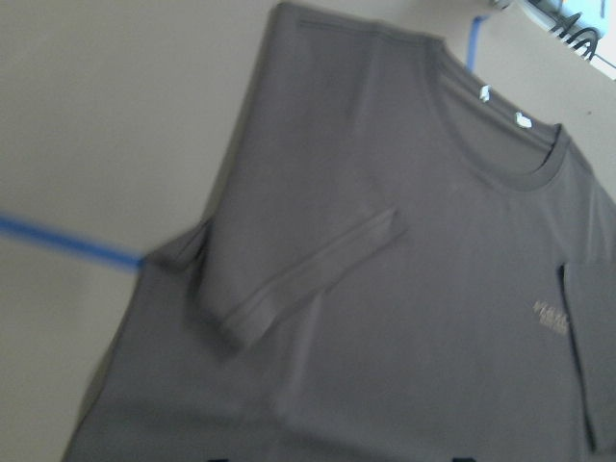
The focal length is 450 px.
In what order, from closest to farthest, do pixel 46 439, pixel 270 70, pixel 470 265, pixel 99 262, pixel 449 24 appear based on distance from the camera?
pixel 46 439 < pixel 99 262 < pixel 270 70 < pixel 470 265 < pixel 449 24

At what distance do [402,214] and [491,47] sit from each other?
0.763ft

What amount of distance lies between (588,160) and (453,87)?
0.666 ft

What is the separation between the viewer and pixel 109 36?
27.7 cm

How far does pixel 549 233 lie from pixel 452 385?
0.194 meters

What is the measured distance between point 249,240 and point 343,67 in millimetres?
167

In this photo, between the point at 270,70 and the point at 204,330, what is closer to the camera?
the point at 204,330

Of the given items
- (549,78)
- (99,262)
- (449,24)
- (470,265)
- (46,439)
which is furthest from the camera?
(549,78)

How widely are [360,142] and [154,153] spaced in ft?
0.511

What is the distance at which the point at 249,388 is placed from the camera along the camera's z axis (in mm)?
267

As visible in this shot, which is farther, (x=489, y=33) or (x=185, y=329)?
(x=489, y=33)

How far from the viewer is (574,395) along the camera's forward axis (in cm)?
40.3

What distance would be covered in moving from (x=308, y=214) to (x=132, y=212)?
0.377 feet

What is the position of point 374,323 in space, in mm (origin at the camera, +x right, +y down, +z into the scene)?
(47, 65, 320)

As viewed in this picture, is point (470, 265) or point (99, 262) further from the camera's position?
point (470, 265)

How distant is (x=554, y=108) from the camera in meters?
0.488

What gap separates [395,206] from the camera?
35.2 centimetres

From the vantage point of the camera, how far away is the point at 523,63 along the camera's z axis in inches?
18.83

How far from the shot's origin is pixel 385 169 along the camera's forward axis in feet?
1.164

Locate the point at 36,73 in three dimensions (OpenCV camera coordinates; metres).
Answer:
(-0.155, -0.091, 0.253)

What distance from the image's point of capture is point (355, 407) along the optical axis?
298mm

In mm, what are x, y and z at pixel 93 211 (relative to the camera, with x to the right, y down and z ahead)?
(-121, -13, 252)

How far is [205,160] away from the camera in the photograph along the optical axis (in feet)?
0.948
